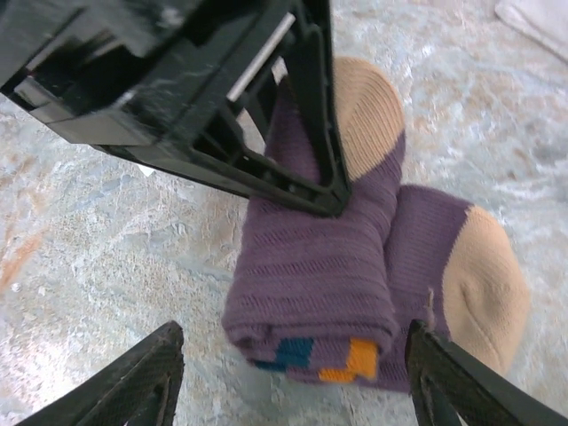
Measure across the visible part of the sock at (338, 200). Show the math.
Physical size ≈ 10.3 cm
Edges: (299, 370), (371, 65)
Size in the image = √((371 − 299)² + (370 − 65)²) = 313 px
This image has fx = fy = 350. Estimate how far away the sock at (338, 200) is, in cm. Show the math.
Depth = focal length × physical size ÷ size in the image = 350 × 10.3 ÷ 313 = 11.5 cm
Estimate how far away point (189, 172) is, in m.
0.08
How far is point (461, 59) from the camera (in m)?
0.22
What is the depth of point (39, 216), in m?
0.15
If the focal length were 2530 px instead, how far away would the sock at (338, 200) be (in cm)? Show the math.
Depth = focal length × physical size ÷ size in the image = 2530 × 10.3 ÷ 313 = 83.3 cm
